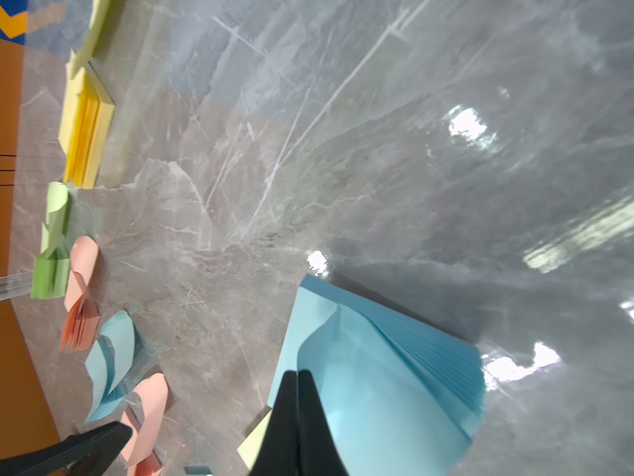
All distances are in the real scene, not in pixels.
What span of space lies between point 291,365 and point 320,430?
0.08 m

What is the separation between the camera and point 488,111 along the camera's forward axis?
10.3cm

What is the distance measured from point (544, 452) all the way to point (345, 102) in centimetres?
15.9

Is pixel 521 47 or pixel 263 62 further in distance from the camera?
pixel 263 62

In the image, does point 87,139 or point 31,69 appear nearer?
point 87,139

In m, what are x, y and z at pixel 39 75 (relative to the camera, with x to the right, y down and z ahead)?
(-0.356, -0.194, 0.310)

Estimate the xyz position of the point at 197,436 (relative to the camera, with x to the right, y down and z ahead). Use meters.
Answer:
(-0.113, 0.173, 0.246)

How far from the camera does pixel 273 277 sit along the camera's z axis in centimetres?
16.8

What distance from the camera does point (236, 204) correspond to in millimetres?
173

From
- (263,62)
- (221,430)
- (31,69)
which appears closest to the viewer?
(263,62)

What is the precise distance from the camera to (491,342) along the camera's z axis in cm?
11.5

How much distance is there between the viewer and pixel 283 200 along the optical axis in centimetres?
15.4

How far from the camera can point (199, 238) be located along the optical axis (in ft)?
0.65

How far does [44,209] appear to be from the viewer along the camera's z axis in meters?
0.38

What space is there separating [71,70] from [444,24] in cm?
32.6

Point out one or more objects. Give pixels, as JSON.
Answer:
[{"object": "top blue page", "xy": [321, 330]}]

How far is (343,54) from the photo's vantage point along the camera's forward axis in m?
0.12

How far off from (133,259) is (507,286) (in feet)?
0.97
